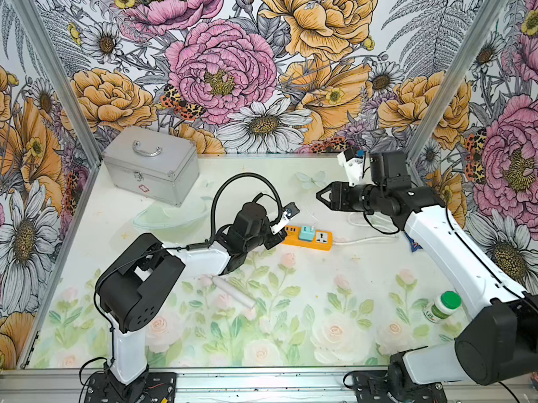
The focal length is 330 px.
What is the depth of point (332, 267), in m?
0.96
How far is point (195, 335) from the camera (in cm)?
83.5
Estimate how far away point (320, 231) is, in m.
1.00
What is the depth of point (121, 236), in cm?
102.3
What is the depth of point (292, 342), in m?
0.83
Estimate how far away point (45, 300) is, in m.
0.94
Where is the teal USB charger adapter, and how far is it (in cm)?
(307, 235), 94.5 cm
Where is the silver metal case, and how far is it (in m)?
(164, 169), 0.993 m
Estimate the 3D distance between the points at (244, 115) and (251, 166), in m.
0.21
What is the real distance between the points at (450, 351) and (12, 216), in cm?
96.5
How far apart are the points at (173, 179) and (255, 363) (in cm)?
54.3
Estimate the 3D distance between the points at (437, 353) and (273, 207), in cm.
40.4
